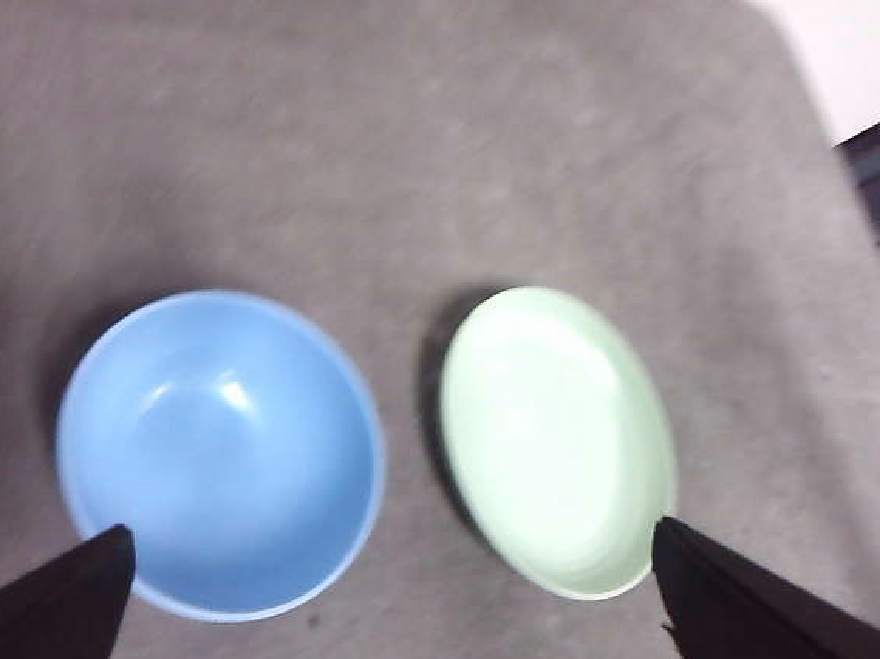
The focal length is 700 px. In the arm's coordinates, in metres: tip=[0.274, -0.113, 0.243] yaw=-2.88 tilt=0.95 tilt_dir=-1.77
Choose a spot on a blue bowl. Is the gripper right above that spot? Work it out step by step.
Blue bowl: at (221, 429)
Where the gripper would land: (118, 645)
Gap right in the image ≈ 0.031 m
Gap up in the image ≈ 0.098 m
Image right, in the arm's axes = (cos(yaw), sin(yaw)) = (cos(-2.88), sin(-2.88)) = (-0.966, -0.259)
Image up, in the arm's axes = (-sin(yaw), cos(yaw)) = (0.259, -0.966)
Move = gap right × image right + gap up × image up = 0.031 × (-0.966, -0.259) + 0.098 × (0.259, -0.966) = (-0.005, -0.103) m
New position = tip + move = (0.274, -0.113) + (-0.005, -0.103) = (0.269, -0.216) m
Length of the move = √((-0.005)² + (-0.103)²) = 0.103 m
Lined up (within 0.02 m)? 0.103 ≥ 0.02, so no
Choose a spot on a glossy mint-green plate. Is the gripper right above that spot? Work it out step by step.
Glossy mint-green plate: at (559, 444)
Where the gripper would land: (118, 645)
Gap right in the image ≈ 0.257 m
Gap up in the image ≈ 0.133 m
Image right, in the arm's axes = (cos(yaw), sin(yaw)) = (cos(-2.88), sin(-2.88)) = (-0.966, -0.259)
Image up, in the arm's axes = (-sin(yaw), cos(yaw)) = (0.259, -0.966)
Move = gap right × image right + gap up × image up = 0.257 × (-0.966, -0.259) + 0.133 × (0.259, -0.966) = (-0.214, -0.195) m
New position = tip + move = (0.274, -0.113) + (-0.214, -0.195) = (0.060, -0.308) m
Length of the move = √((-0.214)² + (-0.195)²) = 0.290 m
Lined up (within 0.02 m)? 0.290 ≥ 0.02, so no
